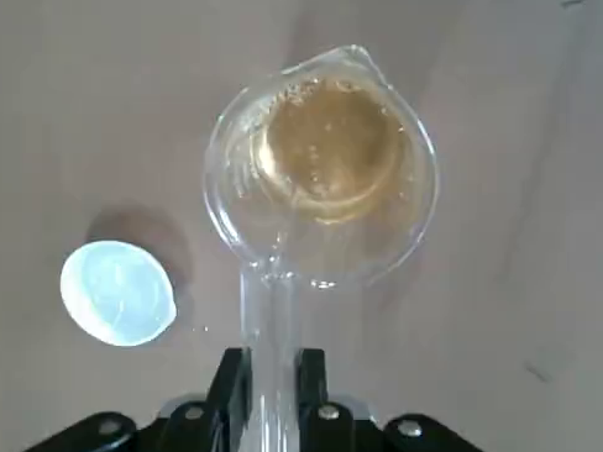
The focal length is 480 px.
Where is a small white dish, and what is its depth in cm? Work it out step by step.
Position in the image: (116, 289)
Edge pixels: (76, 251), (158, 333)
Apparent span = √((158 - 76)² + (333 - 251)²) = 116 px
Physical span ≈ 6.5 cm
Depth = focal length × physical span / apparent span = 480 × 6.5 / 116 = 26.9 cm
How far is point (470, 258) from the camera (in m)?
0.268
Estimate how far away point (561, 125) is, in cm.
23.8
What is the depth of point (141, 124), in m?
0.259
